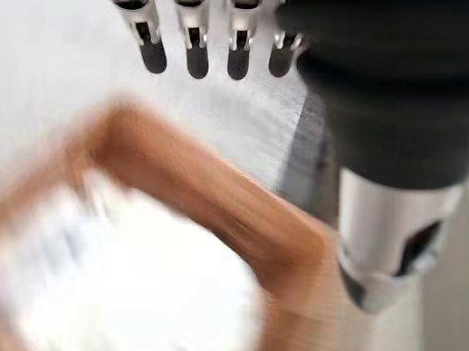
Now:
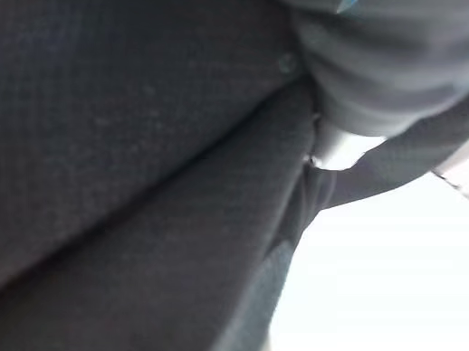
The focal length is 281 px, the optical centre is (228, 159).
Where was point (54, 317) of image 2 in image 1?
out of view
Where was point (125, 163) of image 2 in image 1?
out of view
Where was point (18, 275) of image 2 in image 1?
out of view
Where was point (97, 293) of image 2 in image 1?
out of view
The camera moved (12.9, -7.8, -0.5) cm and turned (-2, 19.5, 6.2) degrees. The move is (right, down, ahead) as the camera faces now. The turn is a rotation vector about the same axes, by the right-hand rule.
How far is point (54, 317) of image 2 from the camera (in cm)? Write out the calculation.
In image 1: out of view, so can't triangulate
Estimated depth ~ 6.3 cm
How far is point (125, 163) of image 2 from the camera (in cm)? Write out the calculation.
In image 1: out of view, so can't triangulate
Estimated depth ~ 7.0 cm
